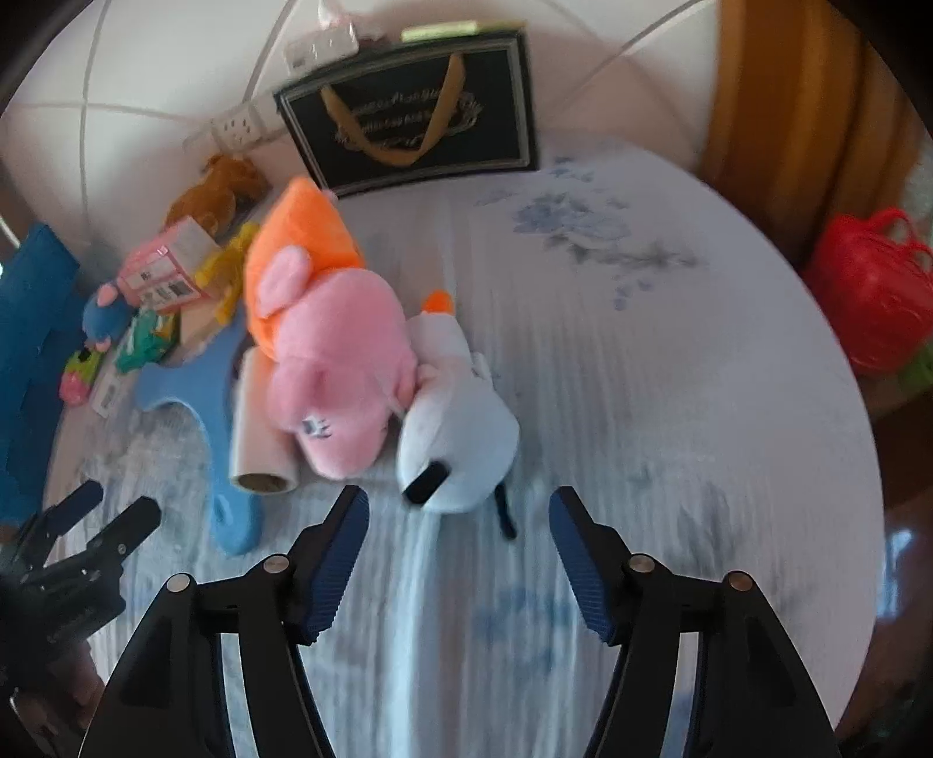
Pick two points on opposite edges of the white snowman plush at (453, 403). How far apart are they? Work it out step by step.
Real size ≈ 5.0 cm
Endpoints: (413, 400), (510, 409)
Size in the image = sqrt((510 - 413)^2 + (409 - 400)^2) = 97 px
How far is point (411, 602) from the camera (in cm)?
17.5
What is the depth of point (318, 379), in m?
0.150
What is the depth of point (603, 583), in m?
0.062
